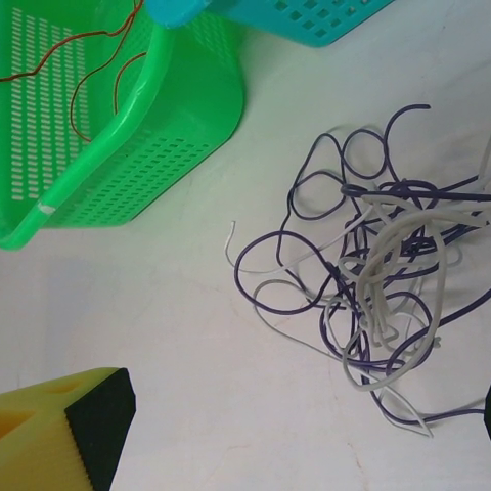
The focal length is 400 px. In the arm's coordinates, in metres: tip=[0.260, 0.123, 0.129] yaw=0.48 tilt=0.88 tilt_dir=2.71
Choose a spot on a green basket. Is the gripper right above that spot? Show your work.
Green basket: at (181, 92)
Going straight down, the gripper lands at: (459, 357)
Offset right in the picture ≈ -0.134 m
Offset up in the picture ≈ 0.151 m
Picture right, in the arm's axes = (cos(yaw), sin(yaw)) = (cos(0.48), sin(0.48)) = (0.887, 0.462)
Picture up, in the arm's axes = (-sin(yaw), cos(yaw)) = (-0.462, 0.887)
Move = offset right × picture right + offset up × picture up = -0.134 × (0.887, 0.462) + 0.151 × (-0.462, 0.887) = (-0.189, 0.072) m
Target = tip + move = (0.260, 0.123) + (-0.189, 0.072) = (0.071, 0.195) m
Distance to move = √((-0.189)² + 0.072²) = 0.202 m
Lined up (within 0.02 m)? 0.202 ≥ 0.02, so no
